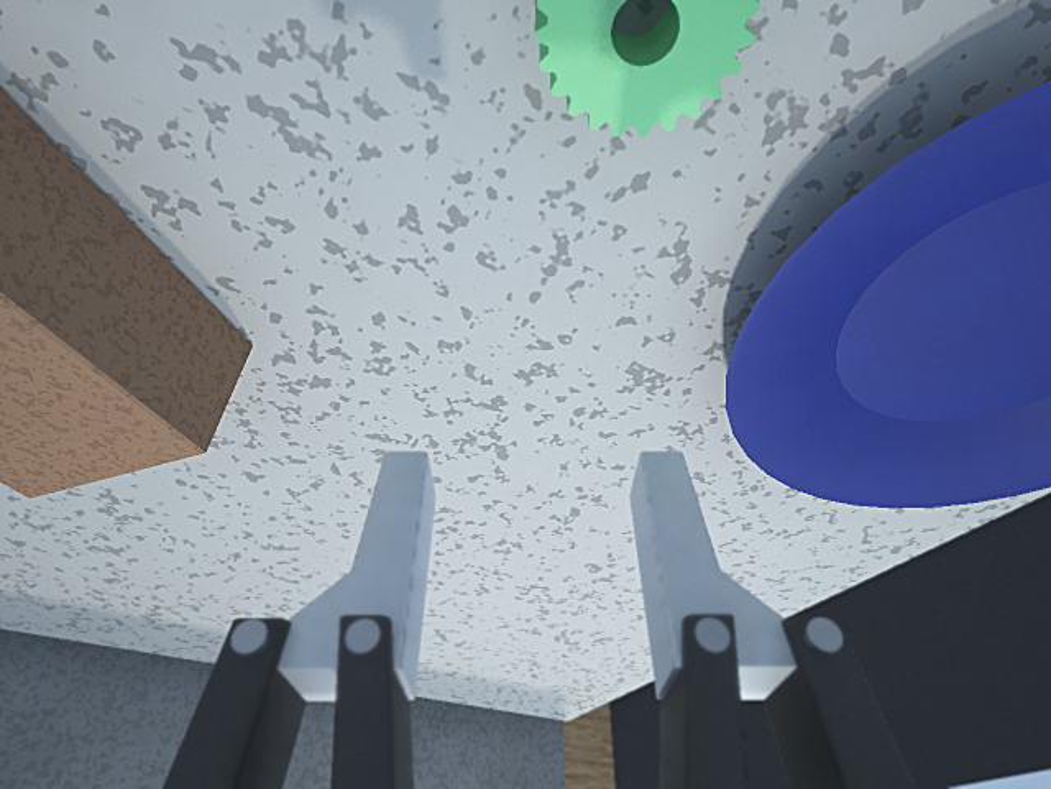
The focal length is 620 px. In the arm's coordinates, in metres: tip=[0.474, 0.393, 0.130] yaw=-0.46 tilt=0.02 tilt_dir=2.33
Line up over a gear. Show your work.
Gear: pixel (641, 63)
Spot straight below the gripper: (535, 212)
Offset right in the picture ~ 0.022 m
Offset up in the picture ~ 0.044 m
Picture right, in the arm's axes = (cos(yaw), sin(yaw)) = (cos(-0.46), sin(-0.46)) = (0.896, -0.444)
Picture up, in the arm's axes = (-sin(yaw), cos(yaw)) = (0.444, 0.896)
Move = offset right * picture right + offset up * picture up = 0.022 * (0.896, -0.444) + 0.044 * (0.444, 0.896) = (0.039, 0.030) m
Goal = tip + move = (0.474, 0.393) + (0.039, 0.030) = (0.513, 0.423) m
Length of the move = sqrt(0.039**2 + 0.030**2) = 0.049 m
Lined up before the move (within 0.02 m)? 0.049 >= 0.02, so no
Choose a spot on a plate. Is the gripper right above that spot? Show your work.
Plate: pixel (913, 331)
Spot straight below the gripper: (535, 212)
Offset right in the picture ~ 0.119 m
Offset up in the picture ~ -0.037 m
Picture right, in the arm's axes = (cos(yaw), sin(yaw)) = (cos(-0.46), sin(-0.46)) = (0.896, -0.444)
Picture up, in the arm's axes = (-sin(yaw), cos(yaw)) = (0.444, 0.896)
Move = offset right * picture right + offset up * picture up = 0.119 * (0.896, -0.444) + (-0.037) * (0.444, 0.896) = (0.090, -0.086) m
Goal = tip + move = (0.474, 0.393) + (0.090, -0.086) = (0.564, 0.307) m
Length of the move = sqrt(0.090**2 + (-0.086)**2) = 0.124 m
Lined up (within 0.02 m)? 0.124 >= 0.02, so no
